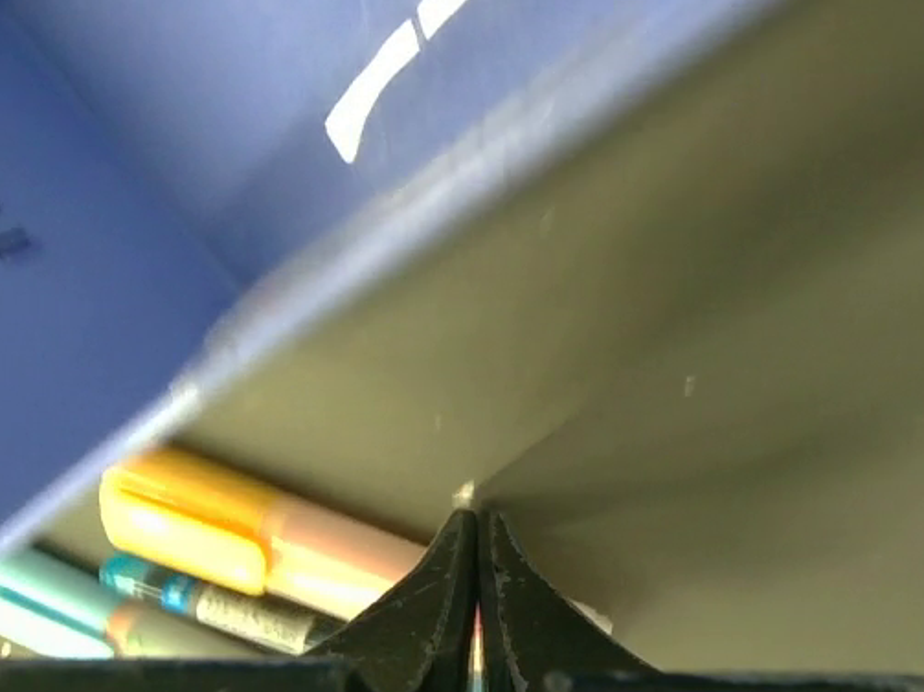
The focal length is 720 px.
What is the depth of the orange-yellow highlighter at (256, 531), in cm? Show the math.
Physical span ≈ 2.4 cm
Endpoints: (235, 589), (272, 489)
Span in pixels = √((272 - 235)² + (589 - 489)²) = 107 px
Distance from the camera = focal length · physical span / span in pixels = 720 · 2.4 / 107 = 16.1 cm
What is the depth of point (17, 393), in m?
0.092
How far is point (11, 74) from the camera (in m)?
0.111
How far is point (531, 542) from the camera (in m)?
0.149
